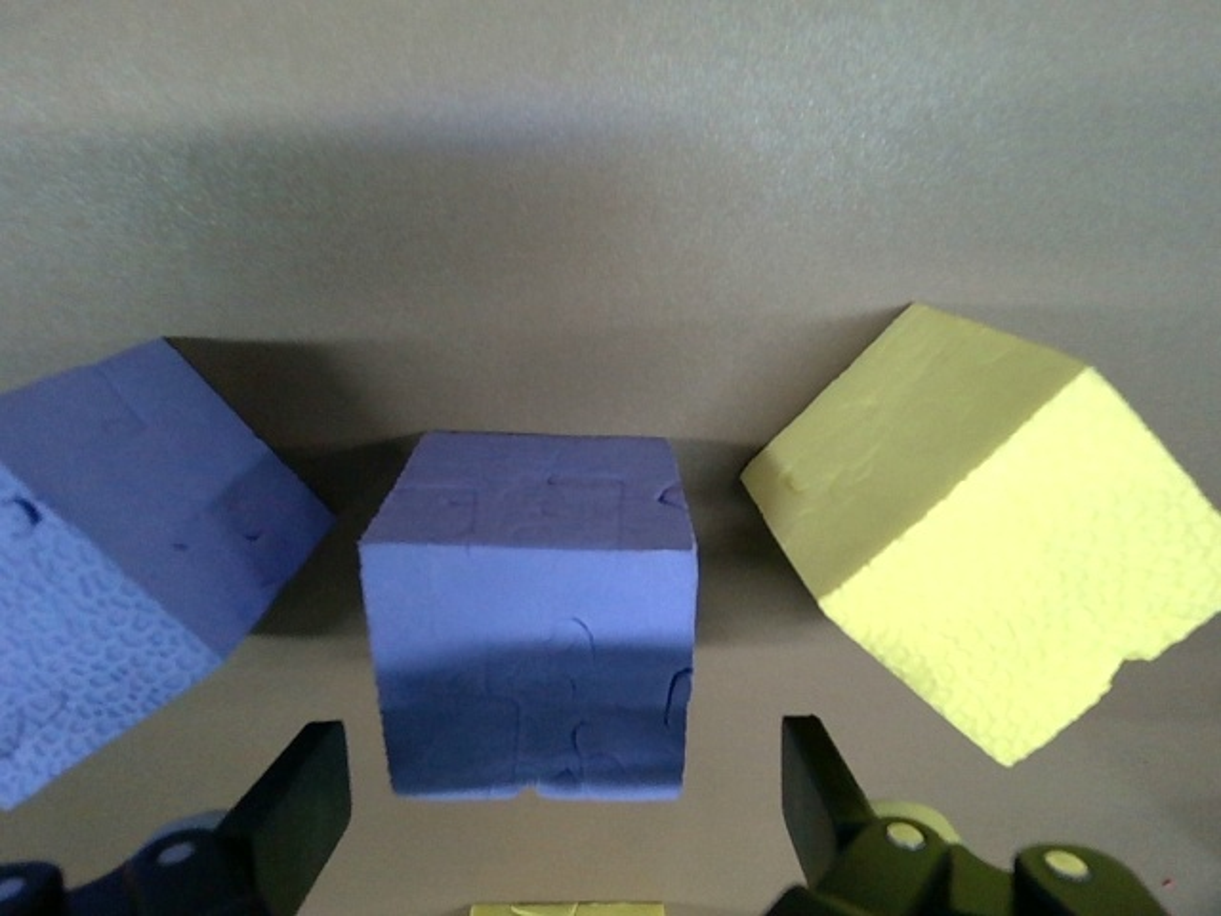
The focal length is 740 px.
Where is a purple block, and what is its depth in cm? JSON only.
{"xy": [533, 611], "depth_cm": 13.2}
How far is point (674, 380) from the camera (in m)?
0.178
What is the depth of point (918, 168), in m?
0.161
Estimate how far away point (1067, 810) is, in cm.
23.2
